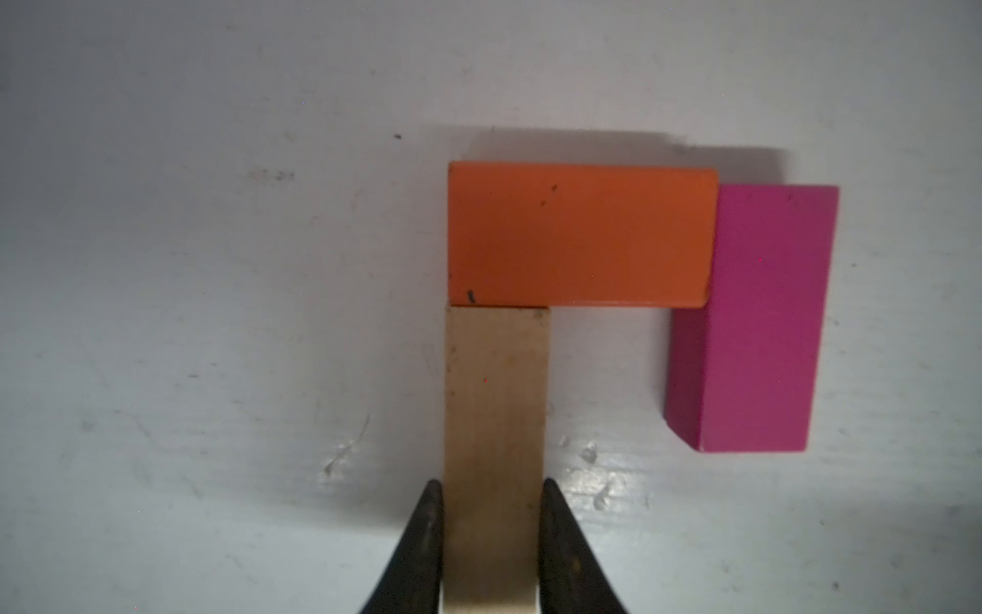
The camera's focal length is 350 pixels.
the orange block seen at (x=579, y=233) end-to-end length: 5.9 centimetres
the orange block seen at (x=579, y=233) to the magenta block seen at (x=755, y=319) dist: 4.5 centimetres
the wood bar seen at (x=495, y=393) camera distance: 8.0 centimetres
